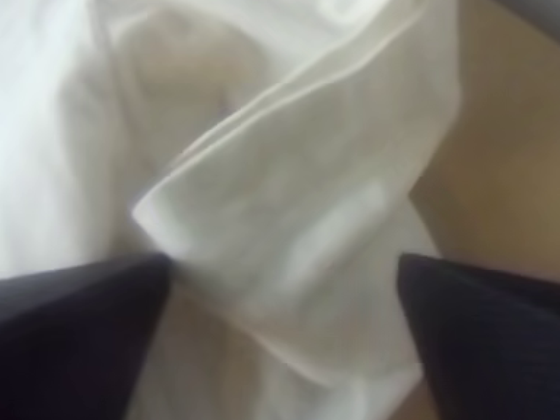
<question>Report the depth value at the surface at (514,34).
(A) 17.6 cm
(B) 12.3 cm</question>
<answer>A</answer>
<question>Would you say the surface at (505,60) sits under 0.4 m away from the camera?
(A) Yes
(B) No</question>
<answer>A</answer>
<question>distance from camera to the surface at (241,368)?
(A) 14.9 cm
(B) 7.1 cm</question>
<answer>A</answer>
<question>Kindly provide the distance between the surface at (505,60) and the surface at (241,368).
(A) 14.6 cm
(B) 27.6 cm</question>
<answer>A</answer>
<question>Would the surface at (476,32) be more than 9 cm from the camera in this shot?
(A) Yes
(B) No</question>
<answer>A</answer>
